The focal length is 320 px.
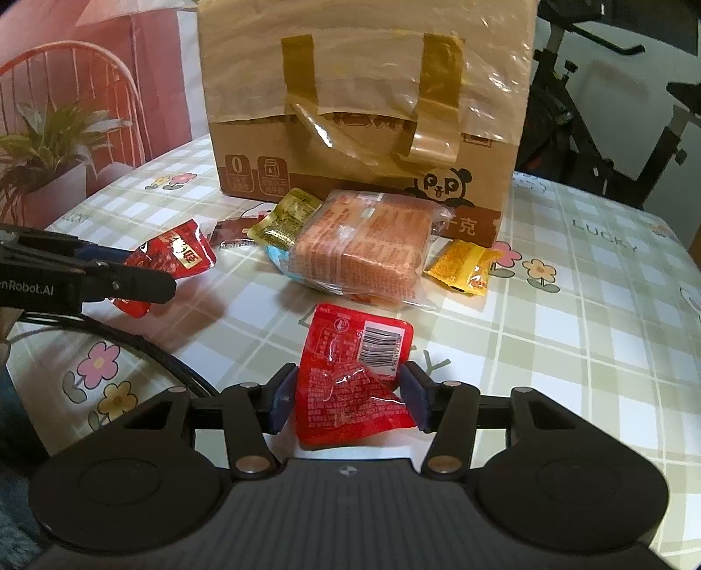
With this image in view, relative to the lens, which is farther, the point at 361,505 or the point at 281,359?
the point at 281,359

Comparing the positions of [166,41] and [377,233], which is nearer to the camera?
[377,233]

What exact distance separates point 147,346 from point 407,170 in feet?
0.662

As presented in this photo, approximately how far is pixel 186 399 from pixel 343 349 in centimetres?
7.8

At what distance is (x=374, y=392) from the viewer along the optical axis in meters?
0.132

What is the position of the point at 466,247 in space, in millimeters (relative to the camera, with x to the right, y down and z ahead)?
(89, -31, 231)

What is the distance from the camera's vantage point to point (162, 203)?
342 mm

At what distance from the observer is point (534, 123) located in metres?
1.005

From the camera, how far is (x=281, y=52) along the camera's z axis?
204 mm

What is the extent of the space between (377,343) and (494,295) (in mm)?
111

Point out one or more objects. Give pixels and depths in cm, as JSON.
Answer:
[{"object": "yellow packet", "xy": [462, 268], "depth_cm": 21.6}, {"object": "exercise bike", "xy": [568, 120], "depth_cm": 86.6}, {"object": "green-gold packet", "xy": [285, 217], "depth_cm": 25.8}, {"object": "barcode", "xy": [380, 349], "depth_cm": 14.4}]

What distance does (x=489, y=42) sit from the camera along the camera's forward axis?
5.87 inches

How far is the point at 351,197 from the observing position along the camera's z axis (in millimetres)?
233

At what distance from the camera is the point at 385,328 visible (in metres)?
0.151

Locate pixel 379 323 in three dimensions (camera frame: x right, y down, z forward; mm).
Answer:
(15, 16, 152)

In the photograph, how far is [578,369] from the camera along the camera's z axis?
15.8 centimetres

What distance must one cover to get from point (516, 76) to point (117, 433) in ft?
0.841

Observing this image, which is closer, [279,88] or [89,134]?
[279,88]
